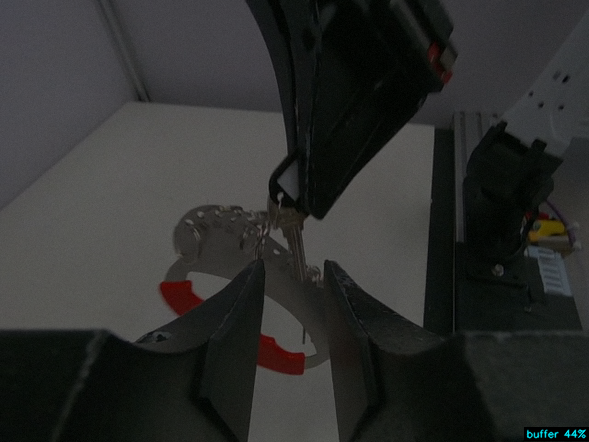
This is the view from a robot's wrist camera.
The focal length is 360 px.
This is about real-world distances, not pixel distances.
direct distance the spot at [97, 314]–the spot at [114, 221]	6.6in
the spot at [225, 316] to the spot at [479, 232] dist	18.5in
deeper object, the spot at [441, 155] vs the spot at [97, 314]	the spot at [441, 155]
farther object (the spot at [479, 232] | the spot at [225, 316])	the spot at [479, 232]
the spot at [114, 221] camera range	22.2in
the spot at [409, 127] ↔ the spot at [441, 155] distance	3.7in
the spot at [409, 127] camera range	26.7in
